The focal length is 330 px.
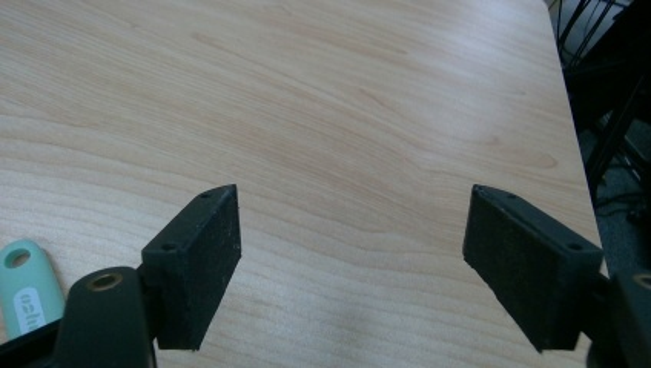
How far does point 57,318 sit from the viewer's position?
117mm

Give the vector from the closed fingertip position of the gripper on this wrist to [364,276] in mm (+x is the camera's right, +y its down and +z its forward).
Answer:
(10, 35, 44)

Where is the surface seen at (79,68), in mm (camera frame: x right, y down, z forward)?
(-136, -65, 184)

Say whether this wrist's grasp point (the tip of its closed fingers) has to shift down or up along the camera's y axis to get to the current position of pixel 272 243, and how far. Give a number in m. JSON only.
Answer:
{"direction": "down", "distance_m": 0.019}

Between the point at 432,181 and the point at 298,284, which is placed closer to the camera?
the point at 298,284

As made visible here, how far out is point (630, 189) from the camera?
1023mm

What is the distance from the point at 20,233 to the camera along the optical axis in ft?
0.446

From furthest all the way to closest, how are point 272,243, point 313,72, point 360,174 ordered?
1. point 313,72
2. point 360,174
3. point 272,243

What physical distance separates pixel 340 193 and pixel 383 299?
0.186ft

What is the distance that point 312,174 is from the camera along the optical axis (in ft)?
0.587

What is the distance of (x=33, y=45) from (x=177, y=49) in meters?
0.075

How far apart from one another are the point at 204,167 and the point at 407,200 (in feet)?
0.355

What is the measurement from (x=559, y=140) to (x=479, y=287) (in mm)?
140

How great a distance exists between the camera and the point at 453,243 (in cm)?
17.5

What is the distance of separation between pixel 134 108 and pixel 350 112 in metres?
0.122

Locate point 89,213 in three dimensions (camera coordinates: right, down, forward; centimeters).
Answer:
(-10.3, 1.3, 14.5)

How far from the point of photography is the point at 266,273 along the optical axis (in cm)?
14.8

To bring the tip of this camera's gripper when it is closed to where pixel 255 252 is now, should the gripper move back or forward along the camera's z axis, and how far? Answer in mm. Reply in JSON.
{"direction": "forward", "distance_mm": 39}

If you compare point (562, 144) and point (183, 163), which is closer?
point (183, 163)

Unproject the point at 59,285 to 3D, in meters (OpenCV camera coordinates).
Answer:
(-0.101, 0.038, 0.125)

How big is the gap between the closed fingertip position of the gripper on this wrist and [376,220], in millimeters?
64

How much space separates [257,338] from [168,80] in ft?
0.490

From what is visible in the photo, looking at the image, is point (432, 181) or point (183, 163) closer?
point (183, 163)

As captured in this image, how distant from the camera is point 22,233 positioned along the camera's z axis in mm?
136

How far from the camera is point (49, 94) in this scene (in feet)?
0.565

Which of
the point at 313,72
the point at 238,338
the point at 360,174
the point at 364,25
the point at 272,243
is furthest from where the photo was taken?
the point at 364,25

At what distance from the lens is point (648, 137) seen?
107.3 cm
